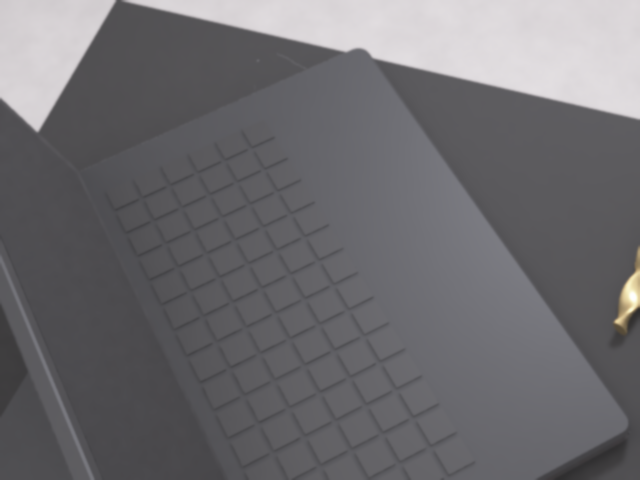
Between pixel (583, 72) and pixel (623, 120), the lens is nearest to pixel (623, 120).
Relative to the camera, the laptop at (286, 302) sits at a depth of 26.0 in.
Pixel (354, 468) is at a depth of 23.8 in.
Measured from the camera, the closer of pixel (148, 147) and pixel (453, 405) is pixel (453, 405).
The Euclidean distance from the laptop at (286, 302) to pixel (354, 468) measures 4.3 in.
